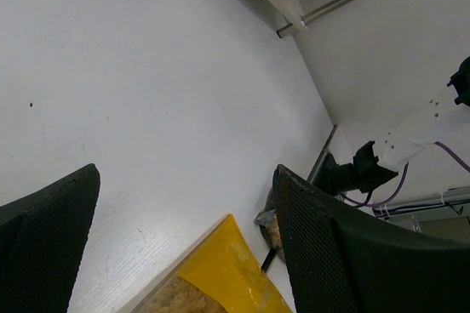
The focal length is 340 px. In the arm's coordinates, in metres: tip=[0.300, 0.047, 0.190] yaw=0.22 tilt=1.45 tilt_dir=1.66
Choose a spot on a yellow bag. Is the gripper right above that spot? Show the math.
Yellow bag: pixel (217, 292)
Going straight down, the gripper lands at: (21, 231)
Error right in the image ≈ 0.185 m
Error up in the image ≈ -0.033 m
Image right, in the arm's axes = (cos(yaw), sin(yaw)) = (cos(0.22), sin(0.22)) = (0.976, 0.218)
Image up, in the arm's axes = (-sin(yaw), cos(yaw)) = (-0.218, 0.976)
Move = error right * image right + error up * image up = 0.185 * (0.976, 0.218) + (-0.033) * (-0.218, 0.976) = (0.188, 0.008) m
New position = tip + move = (0.300, 0.047) + (0.188, 0.008) = (0.488, 0.055) m
Distance to move = sqrt(0.188^2 + 0.008^2) = 0.188 m
Lined up (within 0.02 m)? 0.188 >= 0.02, so no
